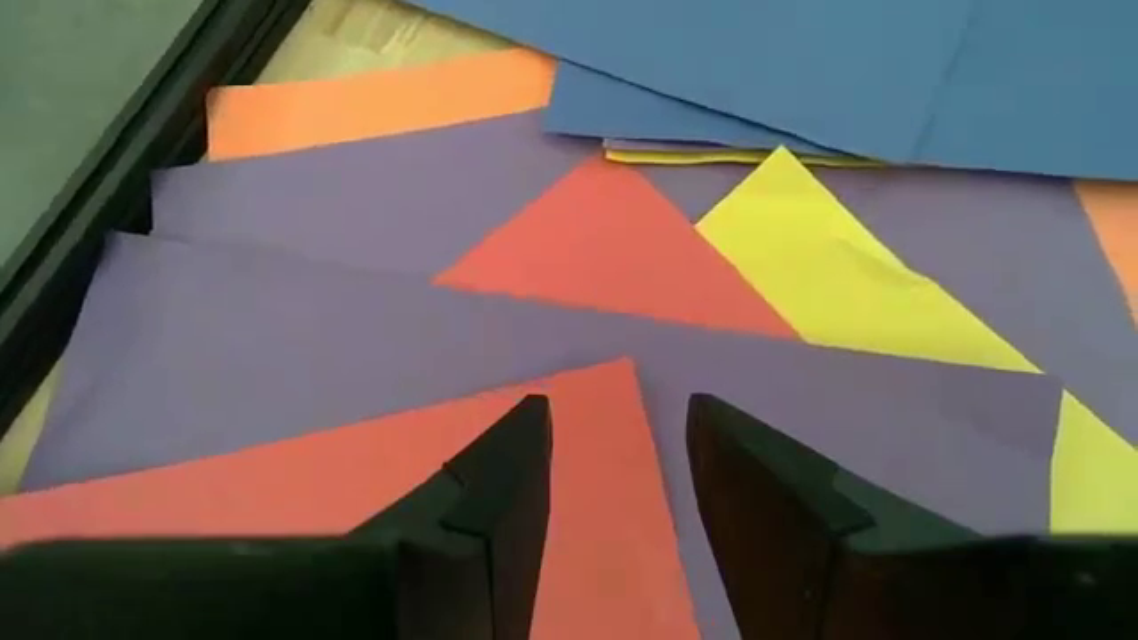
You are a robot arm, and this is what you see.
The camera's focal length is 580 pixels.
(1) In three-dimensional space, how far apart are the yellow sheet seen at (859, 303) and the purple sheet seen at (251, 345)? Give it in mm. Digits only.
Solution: 200
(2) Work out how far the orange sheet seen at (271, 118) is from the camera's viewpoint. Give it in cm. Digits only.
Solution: 22.4
